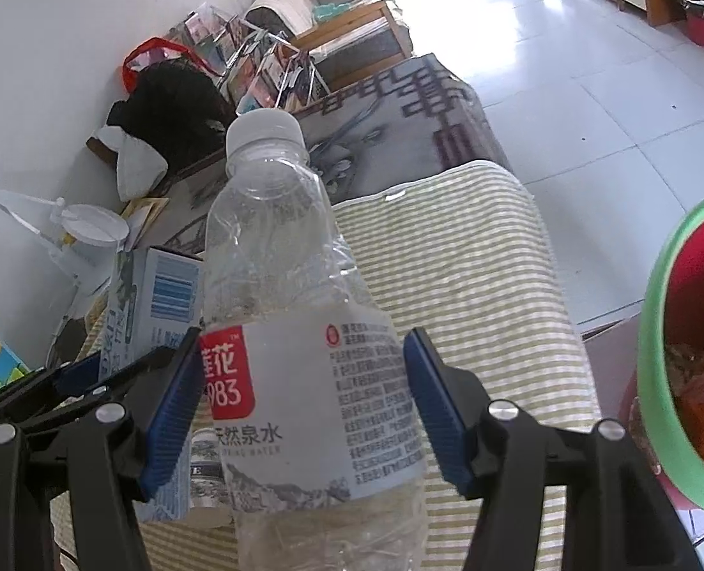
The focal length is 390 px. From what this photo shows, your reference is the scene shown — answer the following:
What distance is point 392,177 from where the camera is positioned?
1.616ft

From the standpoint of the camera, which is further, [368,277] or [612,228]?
[612,228]

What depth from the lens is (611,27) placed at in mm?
1566

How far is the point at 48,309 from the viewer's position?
69.7 centimetres

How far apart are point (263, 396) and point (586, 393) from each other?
266 mm

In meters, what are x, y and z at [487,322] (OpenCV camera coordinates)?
(0.116, 0.034, 0.324)

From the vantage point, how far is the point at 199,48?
4.064 ft

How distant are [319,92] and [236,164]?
190.4 centimetres

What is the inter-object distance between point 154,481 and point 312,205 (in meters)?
0.091

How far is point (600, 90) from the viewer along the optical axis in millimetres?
1382

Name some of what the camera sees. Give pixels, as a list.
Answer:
- empty clear plastic bottle (303, 358)

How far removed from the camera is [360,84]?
694mm

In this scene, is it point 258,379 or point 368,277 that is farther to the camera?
point 368,277

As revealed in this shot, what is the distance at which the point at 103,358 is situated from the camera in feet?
0.595

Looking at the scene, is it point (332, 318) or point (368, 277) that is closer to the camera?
point (332, 318)

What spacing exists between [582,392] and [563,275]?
0.952m

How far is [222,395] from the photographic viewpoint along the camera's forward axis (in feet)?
0.325

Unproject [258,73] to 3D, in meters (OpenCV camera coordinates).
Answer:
(-0.380, -0.885, 1.445)
